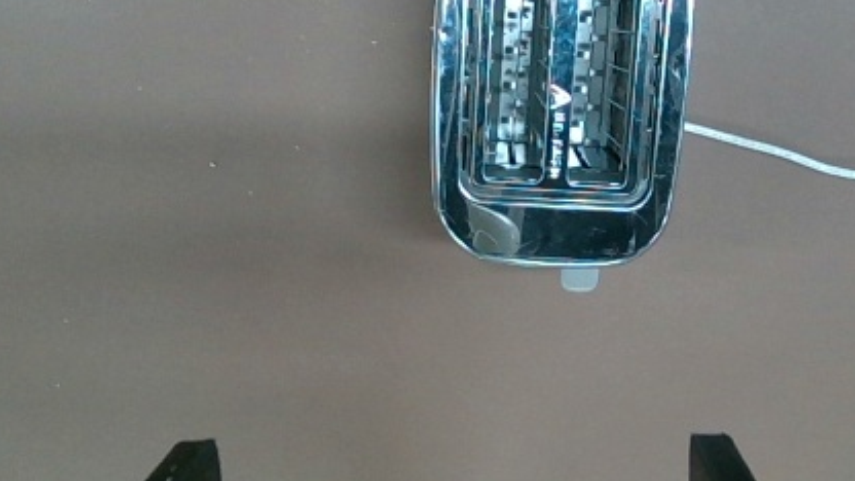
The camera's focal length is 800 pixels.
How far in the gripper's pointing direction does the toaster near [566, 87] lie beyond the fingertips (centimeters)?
33.1 cm.
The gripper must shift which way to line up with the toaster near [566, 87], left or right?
Right.
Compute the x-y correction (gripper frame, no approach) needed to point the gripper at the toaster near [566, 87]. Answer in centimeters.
4.9 cm to the right / 6.7 cm up.
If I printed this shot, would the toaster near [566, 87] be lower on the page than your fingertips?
No.
